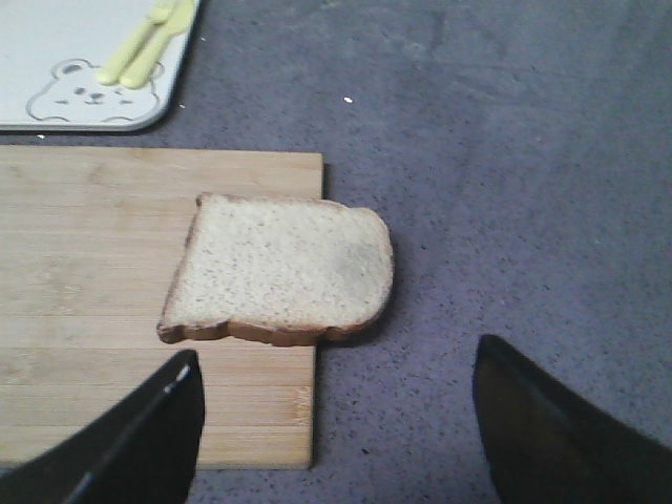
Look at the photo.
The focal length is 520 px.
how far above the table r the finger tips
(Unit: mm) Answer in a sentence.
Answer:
The tips are 194 millimetres up.
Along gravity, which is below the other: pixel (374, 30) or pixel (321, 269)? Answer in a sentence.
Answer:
It's pixel (374, 30).
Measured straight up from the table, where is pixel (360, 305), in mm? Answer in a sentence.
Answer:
Its height is 31 millimetres.
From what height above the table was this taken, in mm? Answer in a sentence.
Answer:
The camera is at 306 millimetres.
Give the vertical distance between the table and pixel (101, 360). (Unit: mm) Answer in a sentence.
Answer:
It's 15 millimetres up.
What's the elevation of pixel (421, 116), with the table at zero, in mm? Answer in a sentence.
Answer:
It's 0 millimetres up.
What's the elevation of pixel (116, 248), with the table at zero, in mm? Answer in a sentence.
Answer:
Its height is 15 millimetres.
